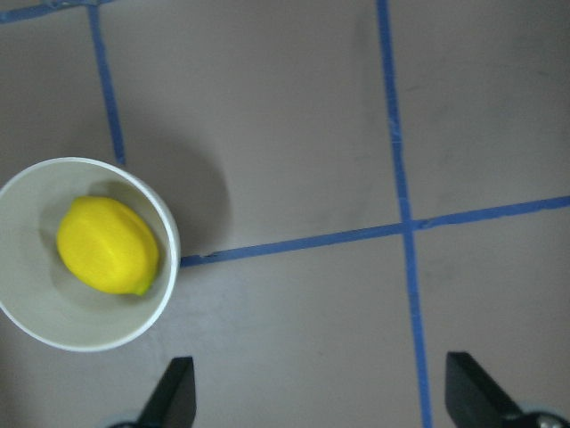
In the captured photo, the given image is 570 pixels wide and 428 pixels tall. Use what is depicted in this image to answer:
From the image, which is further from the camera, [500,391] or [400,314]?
[400,314]

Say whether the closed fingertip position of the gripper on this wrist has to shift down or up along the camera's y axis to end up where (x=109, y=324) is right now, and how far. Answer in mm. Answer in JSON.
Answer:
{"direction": "down", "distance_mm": 35}

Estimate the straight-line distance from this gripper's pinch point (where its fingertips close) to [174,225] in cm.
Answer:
23.5

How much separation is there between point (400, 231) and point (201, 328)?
21.5 centimetres

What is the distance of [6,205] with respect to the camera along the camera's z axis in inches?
13.39

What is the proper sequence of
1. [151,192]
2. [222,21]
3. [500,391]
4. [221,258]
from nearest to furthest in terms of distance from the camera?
1. [500,391]
2. [151,192]
3. [222,21]
4. [221,258]

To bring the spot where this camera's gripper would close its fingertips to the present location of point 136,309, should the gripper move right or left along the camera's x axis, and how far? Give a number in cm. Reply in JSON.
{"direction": "left", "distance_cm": 14.0}

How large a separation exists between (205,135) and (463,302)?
292 mm

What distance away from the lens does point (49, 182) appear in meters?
0.347

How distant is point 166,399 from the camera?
0.116m

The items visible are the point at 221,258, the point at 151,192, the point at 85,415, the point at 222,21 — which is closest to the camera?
the point at 151,192

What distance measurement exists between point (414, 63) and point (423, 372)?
29.5cm

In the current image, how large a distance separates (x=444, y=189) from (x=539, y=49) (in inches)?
5.69

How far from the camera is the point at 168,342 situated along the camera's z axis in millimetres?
412

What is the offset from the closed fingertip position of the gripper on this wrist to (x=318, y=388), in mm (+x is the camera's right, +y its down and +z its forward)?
(20, 118, 258)

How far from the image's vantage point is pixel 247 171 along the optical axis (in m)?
0.382

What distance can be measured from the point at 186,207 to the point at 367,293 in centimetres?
19.1

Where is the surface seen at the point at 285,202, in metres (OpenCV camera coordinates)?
(-0.001, -0.010, 0.387)

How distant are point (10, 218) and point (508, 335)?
0.469 m

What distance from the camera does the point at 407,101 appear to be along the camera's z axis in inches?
14.55

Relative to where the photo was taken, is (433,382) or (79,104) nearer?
(79,104)

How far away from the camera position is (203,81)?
1.211ft

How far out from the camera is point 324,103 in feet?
1.217

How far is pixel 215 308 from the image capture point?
40.5 centimetres

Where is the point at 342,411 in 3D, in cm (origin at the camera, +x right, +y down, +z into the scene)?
(5.7, 20.1, 42.3)

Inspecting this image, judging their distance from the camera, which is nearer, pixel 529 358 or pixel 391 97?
pixel 391 97

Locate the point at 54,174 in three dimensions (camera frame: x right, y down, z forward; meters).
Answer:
(-0.192, -0.033, 0.341)
